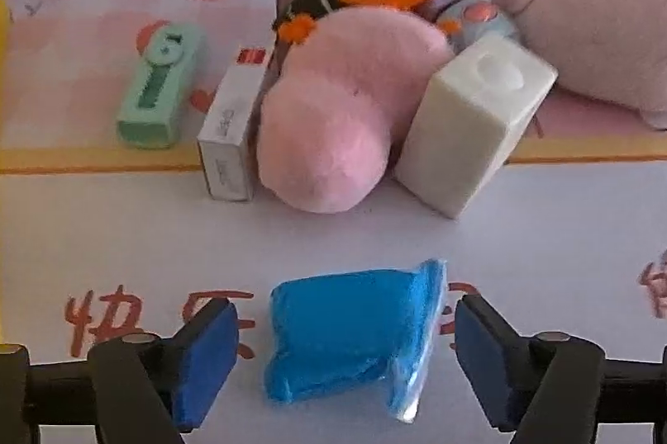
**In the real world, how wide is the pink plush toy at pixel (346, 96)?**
around 4.7 centimeters

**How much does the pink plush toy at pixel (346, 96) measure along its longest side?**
around 7.5 centimeters

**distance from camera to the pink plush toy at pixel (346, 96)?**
around 19.5 centimeters

